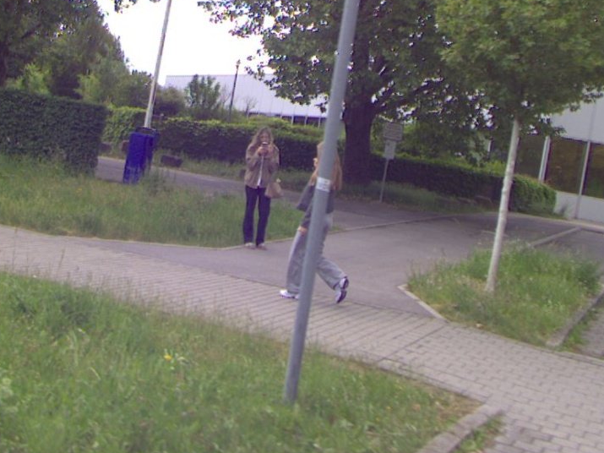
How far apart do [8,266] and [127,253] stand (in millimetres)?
2449

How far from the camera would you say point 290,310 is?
801 centimetres

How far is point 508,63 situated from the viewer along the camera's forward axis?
980 centimetres

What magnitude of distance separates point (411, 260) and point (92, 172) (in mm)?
7323

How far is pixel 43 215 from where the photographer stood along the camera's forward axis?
38.1 ft

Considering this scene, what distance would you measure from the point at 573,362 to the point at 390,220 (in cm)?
1084

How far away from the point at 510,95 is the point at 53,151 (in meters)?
10.5

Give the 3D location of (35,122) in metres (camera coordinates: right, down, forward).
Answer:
(-5.68, -2.12, 17.12)

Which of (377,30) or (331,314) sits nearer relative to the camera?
(331,314)

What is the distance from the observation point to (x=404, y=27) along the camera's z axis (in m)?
21.0

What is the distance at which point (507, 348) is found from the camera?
8017 millimetres

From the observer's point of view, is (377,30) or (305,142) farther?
(305,142)

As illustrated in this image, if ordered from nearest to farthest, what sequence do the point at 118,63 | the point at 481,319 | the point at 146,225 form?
the point at 481,319, the point at 146,225, the point at 118,63

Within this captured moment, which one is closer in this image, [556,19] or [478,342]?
[478,342]

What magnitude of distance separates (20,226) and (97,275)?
10.9 feet

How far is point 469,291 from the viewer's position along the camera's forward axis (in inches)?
396

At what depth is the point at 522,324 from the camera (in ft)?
29.7

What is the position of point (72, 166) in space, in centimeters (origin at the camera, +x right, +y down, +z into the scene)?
(-486, -119, 1713)

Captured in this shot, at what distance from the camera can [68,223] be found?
441 inches

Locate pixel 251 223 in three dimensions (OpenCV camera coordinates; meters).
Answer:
(-0.76, -0.04, 12.09)

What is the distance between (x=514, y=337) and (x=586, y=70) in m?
3.19

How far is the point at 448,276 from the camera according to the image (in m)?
10.3

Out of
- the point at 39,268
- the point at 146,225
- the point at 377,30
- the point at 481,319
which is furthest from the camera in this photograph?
the point at 377,30
